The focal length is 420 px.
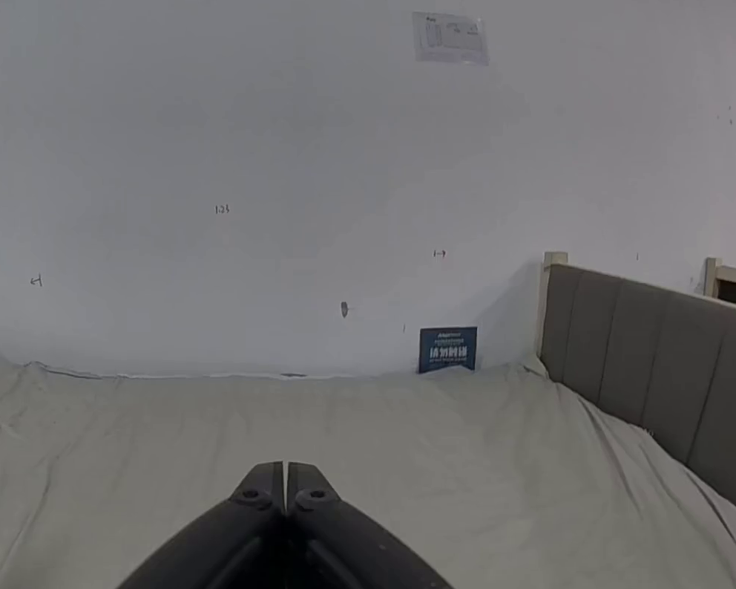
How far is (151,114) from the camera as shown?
40.20 inches

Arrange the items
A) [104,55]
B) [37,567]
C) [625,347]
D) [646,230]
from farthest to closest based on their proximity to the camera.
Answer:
[646,230], [104,55], [625,347], [37,567]

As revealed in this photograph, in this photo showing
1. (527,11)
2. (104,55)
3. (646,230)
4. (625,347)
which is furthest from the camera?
(646,230)

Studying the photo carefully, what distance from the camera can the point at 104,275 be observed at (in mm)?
1080

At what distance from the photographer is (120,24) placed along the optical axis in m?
0.949

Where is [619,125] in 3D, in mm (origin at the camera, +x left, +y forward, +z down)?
(-876, 1211, -552)

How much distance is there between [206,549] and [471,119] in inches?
49.66

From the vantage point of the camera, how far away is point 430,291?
121.5 centimetres

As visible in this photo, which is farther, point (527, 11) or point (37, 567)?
point (527, 11)

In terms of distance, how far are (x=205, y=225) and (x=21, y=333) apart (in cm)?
76.4

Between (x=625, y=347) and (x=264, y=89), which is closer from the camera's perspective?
(x=625, y=347)

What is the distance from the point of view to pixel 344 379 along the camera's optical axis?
112.0cm

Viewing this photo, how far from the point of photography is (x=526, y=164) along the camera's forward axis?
1.192m

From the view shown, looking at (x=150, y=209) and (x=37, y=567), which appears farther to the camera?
(x=150, y=209)

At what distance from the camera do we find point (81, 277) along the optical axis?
1.069 meters

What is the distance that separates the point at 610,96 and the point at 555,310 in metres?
0.771

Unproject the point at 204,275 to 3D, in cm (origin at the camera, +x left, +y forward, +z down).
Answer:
(45.9, 112.1, -5.2)

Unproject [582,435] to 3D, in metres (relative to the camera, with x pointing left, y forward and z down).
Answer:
(-0.428, 0.743, 0.272)

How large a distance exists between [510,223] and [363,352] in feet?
1.900

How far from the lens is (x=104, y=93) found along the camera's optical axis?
3.233ft

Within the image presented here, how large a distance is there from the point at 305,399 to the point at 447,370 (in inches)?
17.20

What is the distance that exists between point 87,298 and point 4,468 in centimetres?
68.7

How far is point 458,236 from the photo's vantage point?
1.199m
